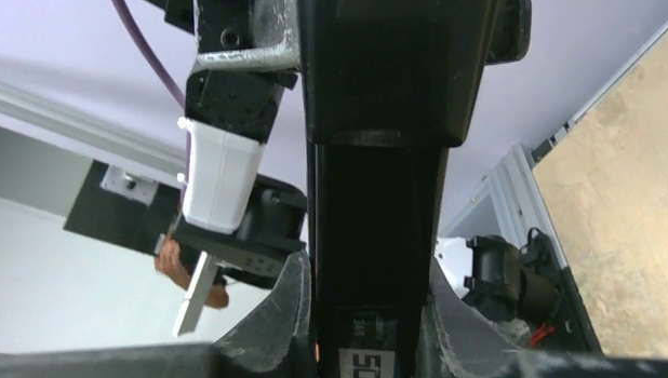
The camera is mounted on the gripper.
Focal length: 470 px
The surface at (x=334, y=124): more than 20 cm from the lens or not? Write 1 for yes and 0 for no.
0
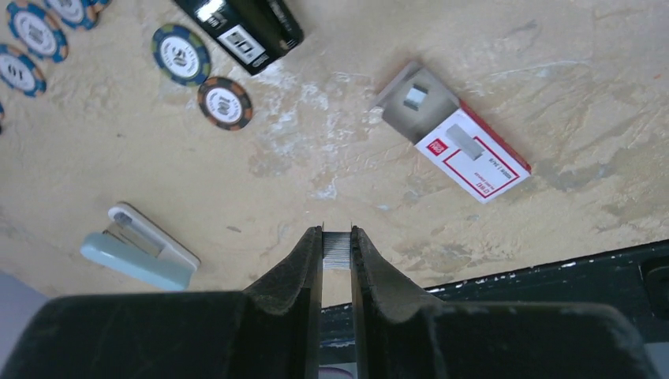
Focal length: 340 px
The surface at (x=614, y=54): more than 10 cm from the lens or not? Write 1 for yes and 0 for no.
1
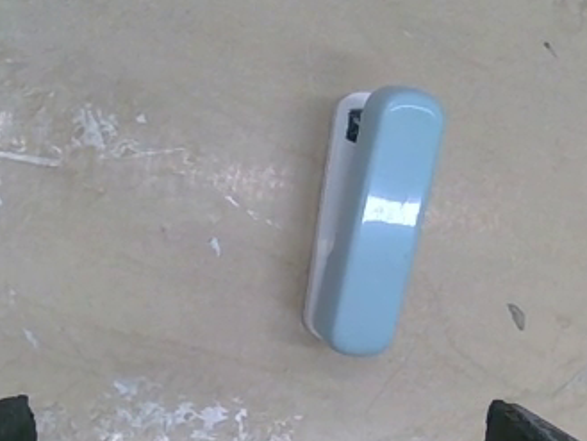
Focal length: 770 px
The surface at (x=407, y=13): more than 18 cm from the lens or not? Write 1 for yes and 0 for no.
1
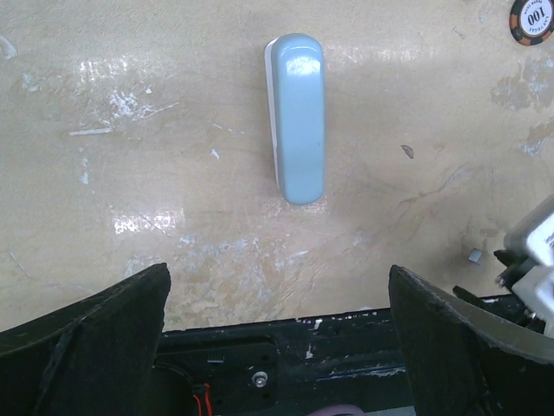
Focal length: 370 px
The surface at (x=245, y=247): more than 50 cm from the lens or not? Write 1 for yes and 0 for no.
0
